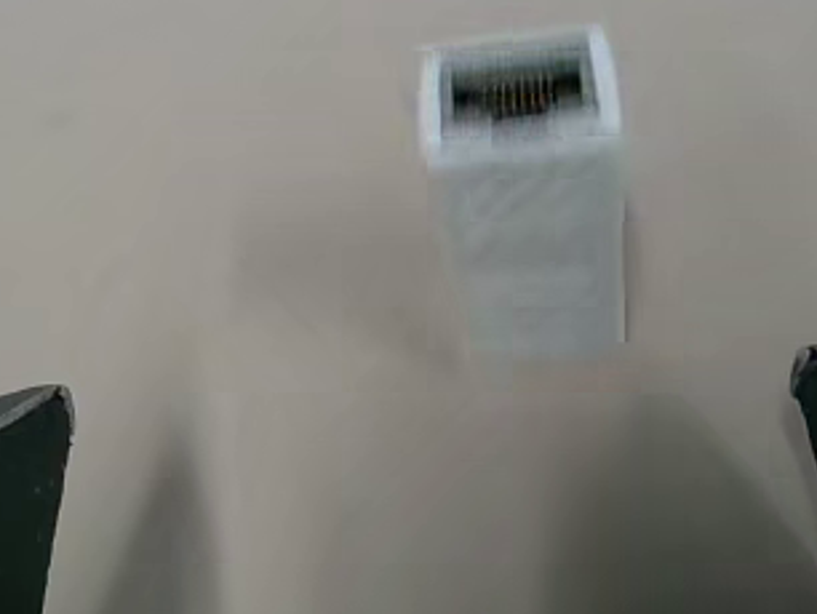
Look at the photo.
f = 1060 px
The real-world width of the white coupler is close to 1.8 centimeters.
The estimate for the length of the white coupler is 3.6 centimeters.
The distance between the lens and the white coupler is 10.5 centimeters.
